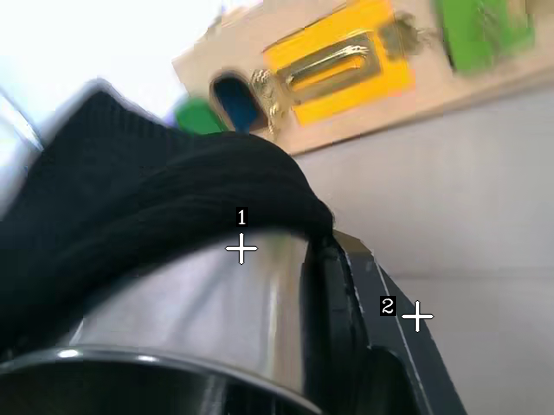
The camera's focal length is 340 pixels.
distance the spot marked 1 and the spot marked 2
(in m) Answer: 0.035
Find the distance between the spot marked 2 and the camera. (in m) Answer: 0.064
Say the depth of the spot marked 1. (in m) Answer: 0.064
